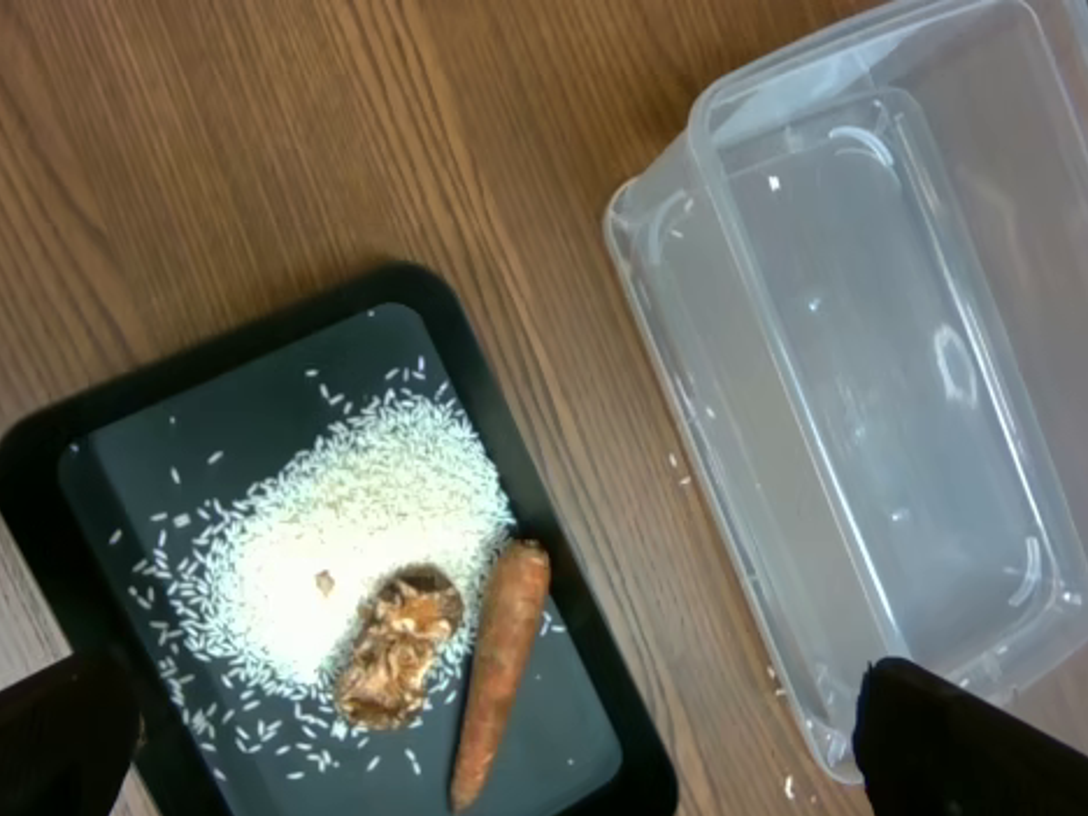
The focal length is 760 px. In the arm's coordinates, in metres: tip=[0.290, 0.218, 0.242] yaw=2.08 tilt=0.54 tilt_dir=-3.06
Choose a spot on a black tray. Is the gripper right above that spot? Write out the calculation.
Black tray: at (91, 454)
Going straight down, the gripper lands at: (363, 513)
Error right in the image: about -0.112 m
Error up in the image: about 0.026 m
Image right, in the arm's axes = (cos(yaw), sin(yaw)) = (cos(2.08), sin(2.08)) = (-0.487, 0.873)
Image up, in the arm's axes = (-sin(yaw), cos(yaw)) = (-0.873, -0.487)
Move = error right * image right + error up * image up = -0.112 * (-0.487, 0.873) + 0.026 * (-0.873, -0.487) = (0.032, -0.110) m
Target = tip + move = (0.290, 0.218) + (0.032, -0.110) = (0.322, 0.108) m
Distance to move = sqrt(0.032^2 + (-0.110)^2) = 0.115 m
Lined up (within 0.02 m)? 0.115 >= 0.02, so no
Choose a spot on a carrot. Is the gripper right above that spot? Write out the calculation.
Carrot: at (521, 568)
Going straight down, the gripper lands at: (363, 513)
Error right in the image: about 0.066 m
Error up in the image: about -0.021 m
Image right, in the arm's axes = (cos(yaw), sin(yaw)) = (cos(2.08), sin(2.08)) = (-0.487, 0.873)
Image up, in the arm's axes = (-sin(yaw), cos(yaw)) = (-0.873, -0.487)
Move = error right * image right + error up * image up = 0.066 * (-0.487, 0.873) + (-0.021) * (-0.873, -0.487) = (-0.014, 0.068) m
Target = tip + move = (0.290, 0.218) + (-0.014, 0.068) = (0.276, 0.286) m
Distance to move = sqrt((-0.014)^2 + 0.068^2) = 0.069 m
Lined up (within 0.02 m)? 0.069 >= 0.02, so no
